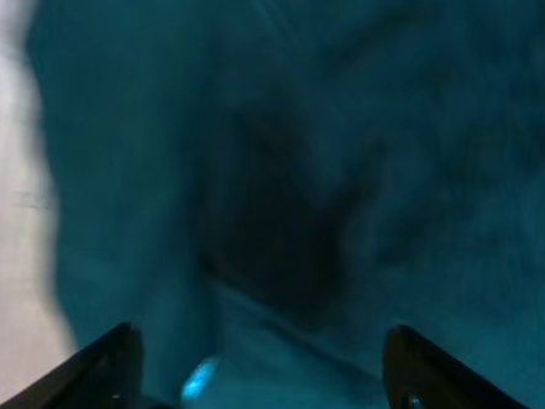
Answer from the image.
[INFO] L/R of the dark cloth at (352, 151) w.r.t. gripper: Right
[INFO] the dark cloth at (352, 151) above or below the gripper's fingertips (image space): Above
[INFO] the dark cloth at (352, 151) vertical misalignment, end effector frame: 3 centimeters up
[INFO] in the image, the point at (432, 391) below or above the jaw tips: Below
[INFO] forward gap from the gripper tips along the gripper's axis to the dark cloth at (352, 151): 5 centimeters
